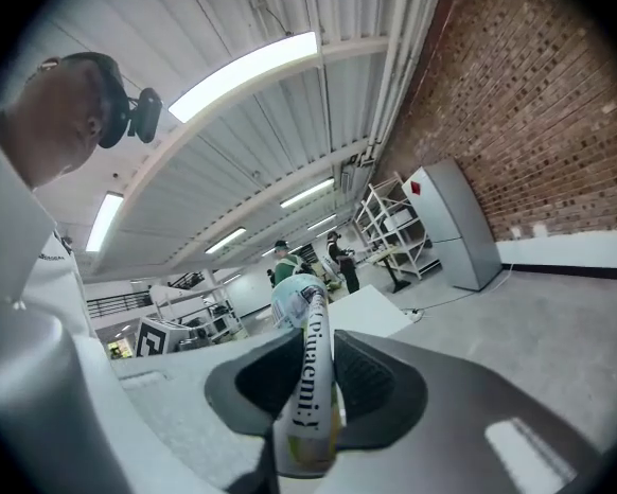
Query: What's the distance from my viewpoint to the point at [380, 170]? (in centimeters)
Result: 315.2 centimeters.
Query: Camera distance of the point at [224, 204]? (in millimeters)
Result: 2730 millimeters.
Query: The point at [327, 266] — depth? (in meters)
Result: 2.914 meters.
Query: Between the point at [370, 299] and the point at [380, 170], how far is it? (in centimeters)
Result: 322.4 centimeters.
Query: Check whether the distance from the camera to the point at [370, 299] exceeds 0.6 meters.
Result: Yes.
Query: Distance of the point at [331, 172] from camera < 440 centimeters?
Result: Yes.
